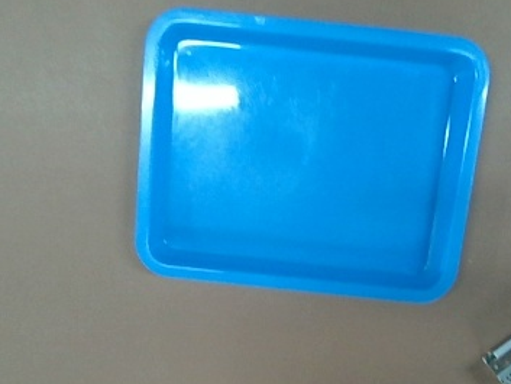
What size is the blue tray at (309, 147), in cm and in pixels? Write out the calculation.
Real size ≈ 33.2 cm
Opposite edges: (140, 138), (473, 173)
Size in the image = √((473 - 140)² + (173 - 138)²) = 335 px
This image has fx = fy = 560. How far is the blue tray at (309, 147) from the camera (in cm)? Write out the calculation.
Distance = focal length · real size / size in the image = 560 · 33.2 / 335 = 55.5 cm
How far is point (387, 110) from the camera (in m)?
0.572
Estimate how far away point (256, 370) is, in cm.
63.2
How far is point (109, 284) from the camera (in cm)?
61.2
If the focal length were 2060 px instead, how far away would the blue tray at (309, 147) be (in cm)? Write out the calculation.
Distance = focal length · real size / size in the image = 2060 · 33.2 / 335 = 204.2 cm
